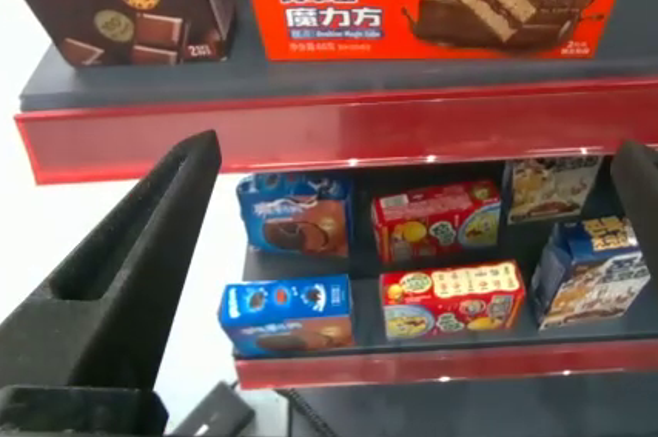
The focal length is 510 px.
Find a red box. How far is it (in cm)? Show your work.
Location: (446, 300)
Opposite edges: (383, 307), (524, 293)
Span in pixels = √((524 - 383)² + (307 - 293)²) = 142 px
True span ≈ 14.8 cm
Depth = focal length · true span / span in pixels = 510 · 14.8 / 142 = 53.2 cm
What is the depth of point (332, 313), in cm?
52.9
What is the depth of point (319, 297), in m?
0.54
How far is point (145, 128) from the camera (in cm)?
26.5
